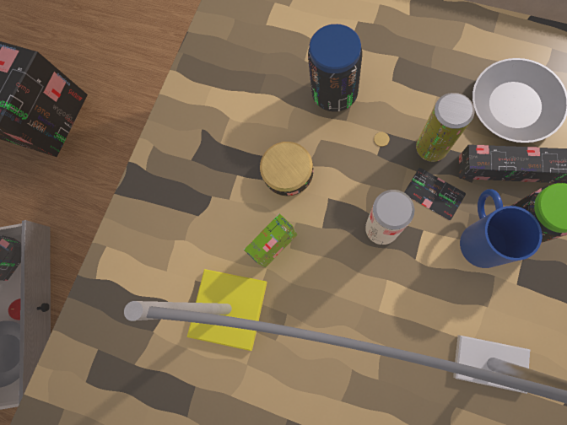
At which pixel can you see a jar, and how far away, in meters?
(335,67), 0.559 meters

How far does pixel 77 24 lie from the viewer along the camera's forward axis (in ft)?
5.207

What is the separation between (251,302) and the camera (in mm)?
610

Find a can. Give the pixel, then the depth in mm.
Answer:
(389, 216), 495 mm

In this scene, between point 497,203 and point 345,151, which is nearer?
point 497,203

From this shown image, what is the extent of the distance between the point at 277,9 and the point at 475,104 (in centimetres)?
40.2

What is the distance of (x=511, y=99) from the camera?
644mm

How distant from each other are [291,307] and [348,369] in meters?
0.125

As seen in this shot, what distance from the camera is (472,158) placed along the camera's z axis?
0.585m

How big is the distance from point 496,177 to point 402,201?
220mm

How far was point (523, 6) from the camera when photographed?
31.18 inches

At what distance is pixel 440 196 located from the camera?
0.624 meters

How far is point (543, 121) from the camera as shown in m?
0.623

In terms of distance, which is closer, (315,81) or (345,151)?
(315,81)

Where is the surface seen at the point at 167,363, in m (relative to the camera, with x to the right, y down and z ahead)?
(-0.176, 0.231, 0.620)

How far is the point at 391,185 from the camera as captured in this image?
640 millimetres

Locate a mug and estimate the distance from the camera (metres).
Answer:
(504, 234), 0.590 metres

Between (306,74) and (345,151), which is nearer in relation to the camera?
(345,151)

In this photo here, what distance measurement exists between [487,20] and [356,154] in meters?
0.349

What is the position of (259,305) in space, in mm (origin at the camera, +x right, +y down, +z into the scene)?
(-36, 142, 608)
